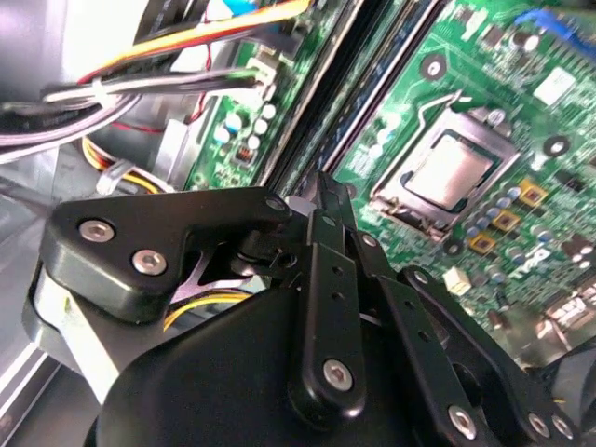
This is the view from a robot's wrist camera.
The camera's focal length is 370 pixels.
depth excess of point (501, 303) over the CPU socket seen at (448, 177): 5 cm
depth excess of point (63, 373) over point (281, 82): 3 cm
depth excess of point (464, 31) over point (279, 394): 9 cm
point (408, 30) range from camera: 16 cm
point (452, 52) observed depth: 16 cm
